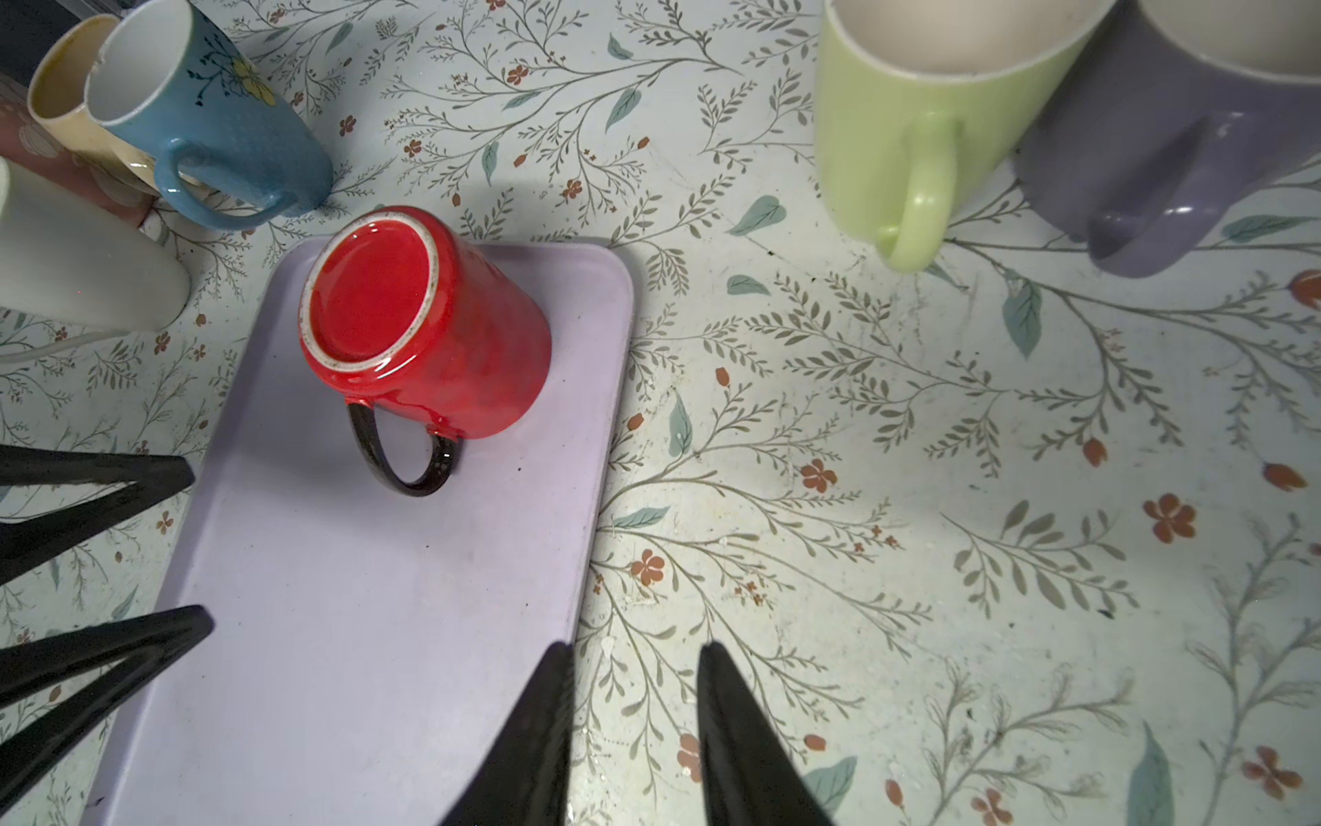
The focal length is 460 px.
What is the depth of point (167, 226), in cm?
39.2
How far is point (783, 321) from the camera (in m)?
0.236
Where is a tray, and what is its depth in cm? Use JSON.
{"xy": [392, 606], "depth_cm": 25.2}
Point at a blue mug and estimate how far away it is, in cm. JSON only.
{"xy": [181, 96], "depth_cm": 25.2}
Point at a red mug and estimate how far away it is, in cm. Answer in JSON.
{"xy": [424, 334], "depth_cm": 18.3}
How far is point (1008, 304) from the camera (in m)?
0.210
